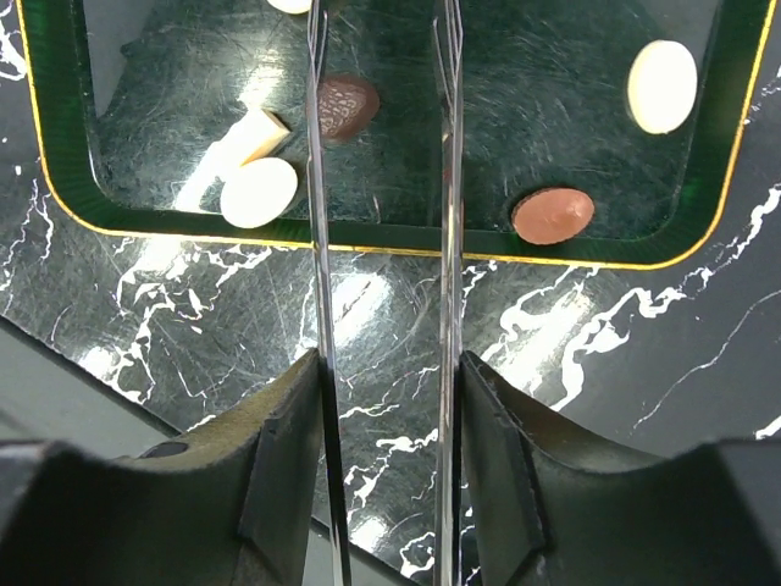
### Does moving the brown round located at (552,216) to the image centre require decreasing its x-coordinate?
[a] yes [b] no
a

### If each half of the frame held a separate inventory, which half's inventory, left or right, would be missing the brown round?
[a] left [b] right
a

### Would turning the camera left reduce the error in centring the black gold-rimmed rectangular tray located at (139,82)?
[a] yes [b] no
a

